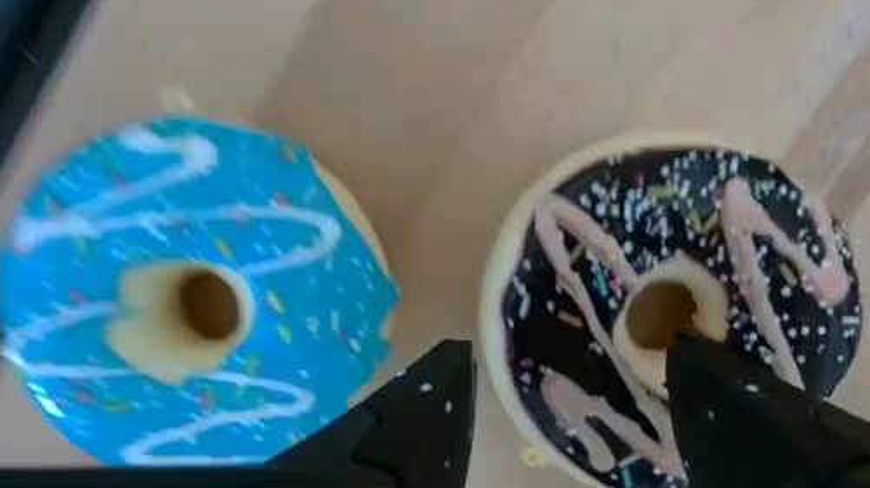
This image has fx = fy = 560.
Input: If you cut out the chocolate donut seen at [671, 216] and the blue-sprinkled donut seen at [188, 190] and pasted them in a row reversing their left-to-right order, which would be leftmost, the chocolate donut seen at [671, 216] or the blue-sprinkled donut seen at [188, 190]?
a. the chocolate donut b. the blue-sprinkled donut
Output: a
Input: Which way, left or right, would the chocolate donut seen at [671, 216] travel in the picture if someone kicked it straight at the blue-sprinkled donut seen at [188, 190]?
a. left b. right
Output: a
